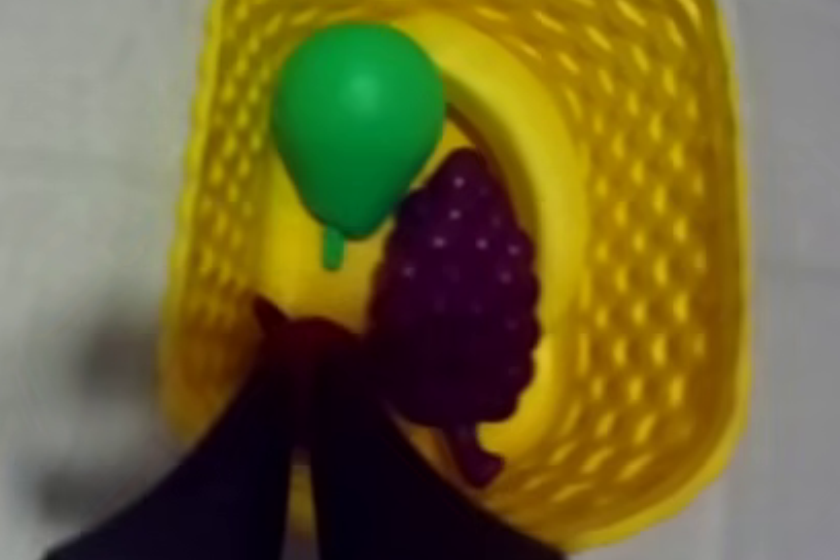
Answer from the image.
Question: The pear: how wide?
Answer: 0.062 m

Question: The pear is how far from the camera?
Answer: 0.275 m

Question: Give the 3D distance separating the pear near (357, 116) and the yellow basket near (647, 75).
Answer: 0.118 m

